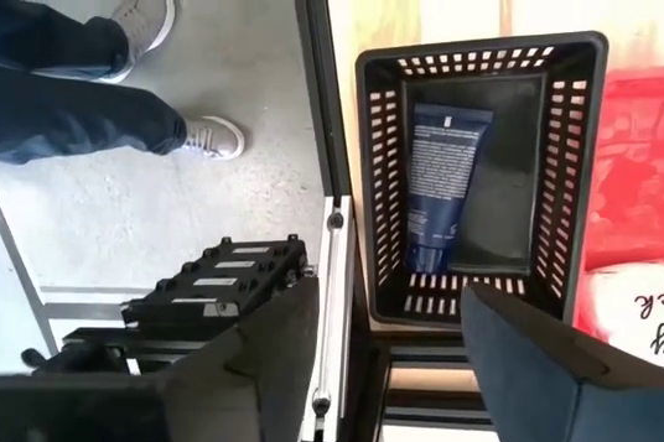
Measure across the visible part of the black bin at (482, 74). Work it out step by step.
Real span ≈ 11.1 cm
Opposite edges: (364, 182), (589, 178)
Span in pixels = sqrt((589 - 364)^2 + (182 - 178)^2) = 225 px
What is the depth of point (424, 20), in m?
0.234
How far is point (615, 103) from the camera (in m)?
0.226
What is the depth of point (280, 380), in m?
0.071
